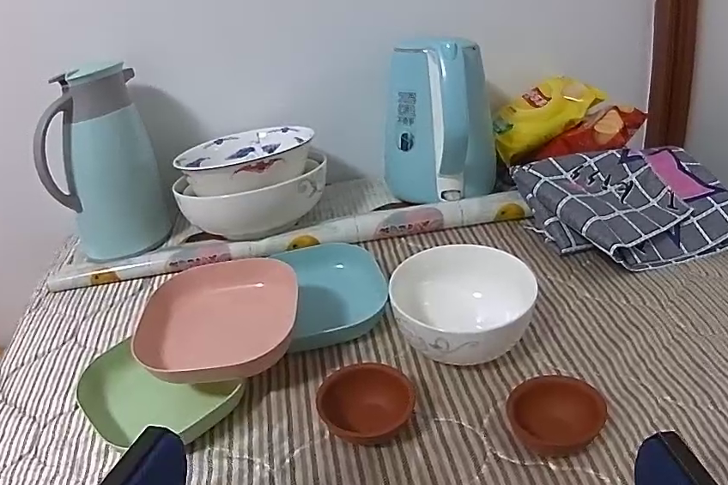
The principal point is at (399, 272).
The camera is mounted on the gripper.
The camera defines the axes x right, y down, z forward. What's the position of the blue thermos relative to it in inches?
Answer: (-13.8, -5.4, 21.5)
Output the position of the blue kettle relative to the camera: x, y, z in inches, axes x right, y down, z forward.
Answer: (1.4, -7.1, 23.5)
